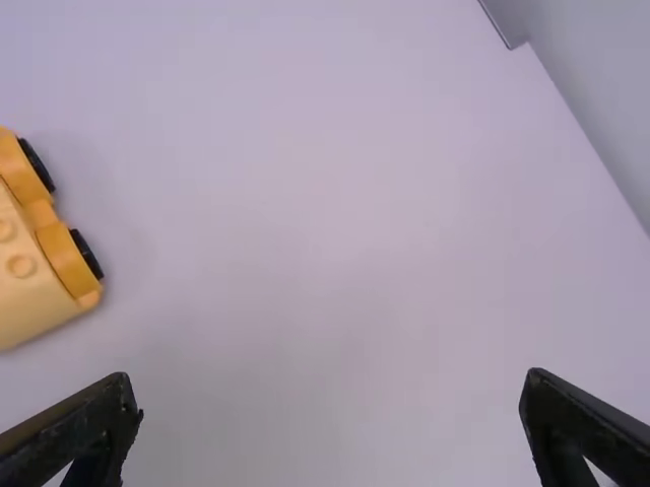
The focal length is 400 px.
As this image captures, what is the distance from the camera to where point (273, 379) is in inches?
8.60

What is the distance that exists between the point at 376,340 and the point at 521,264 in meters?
0.14

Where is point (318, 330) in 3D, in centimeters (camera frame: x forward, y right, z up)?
(23.4, -0.5, -4.8)

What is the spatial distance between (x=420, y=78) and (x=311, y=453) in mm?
270

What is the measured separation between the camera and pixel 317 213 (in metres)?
0.25

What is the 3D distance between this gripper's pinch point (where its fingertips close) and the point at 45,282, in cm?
13.2

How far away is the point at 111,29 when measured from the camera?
0.22 m

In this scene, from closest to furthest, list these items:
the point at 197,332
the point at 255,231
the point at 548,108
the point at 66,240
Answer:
1. the point at 66,240
2. the point at 197,332
3. the point at 255,231
4. the point at 548,108

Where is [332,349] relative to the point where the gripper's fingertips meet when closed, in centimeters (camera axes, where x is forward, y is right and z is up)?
(14.0, 0.3, -2.5)

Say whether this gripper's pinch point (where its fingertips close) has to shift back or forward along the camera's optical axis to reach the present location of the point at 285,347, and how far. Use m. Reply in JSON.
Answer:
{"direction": "forward", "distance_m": 0.129}

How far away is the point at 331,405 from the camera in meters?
0.23

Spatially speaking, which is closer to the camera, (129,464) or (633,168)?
(129,464)

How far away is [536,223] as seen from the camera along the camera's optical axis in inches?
12.64

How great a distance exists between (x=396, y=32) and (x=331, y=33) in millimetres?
58

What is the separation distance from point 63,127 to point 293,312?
15.6cm

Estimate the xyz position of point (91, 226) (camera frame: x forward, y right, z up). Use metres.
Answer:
(0.199, -0.118, 0.011)

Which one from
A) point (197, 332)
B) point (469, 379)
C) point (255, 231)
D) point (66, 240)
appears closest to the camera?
point (66, 240)

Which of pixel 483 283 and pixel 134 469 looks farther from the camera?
pixel 483 283

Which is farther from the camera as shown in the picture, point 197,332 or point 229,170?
point 229,170

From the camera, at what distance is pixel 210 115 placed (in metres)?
0.23

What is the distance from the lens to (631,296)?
0.35m

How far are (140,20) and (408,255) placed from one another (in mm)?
217

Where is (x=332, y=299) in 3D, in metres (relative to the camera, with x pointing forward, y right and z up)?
(0.241, 0.004, -0.031)

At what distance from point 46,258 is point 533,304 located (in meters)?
0.31

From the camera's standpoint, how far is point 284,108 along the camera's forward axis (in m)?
0.25

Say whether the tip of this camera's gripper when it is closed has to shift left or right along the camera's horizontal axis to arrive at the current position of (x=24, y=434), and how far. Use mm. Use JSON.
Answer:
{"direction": "left", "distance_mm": 50}

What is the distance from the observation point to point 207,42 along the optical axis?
0.24 meters
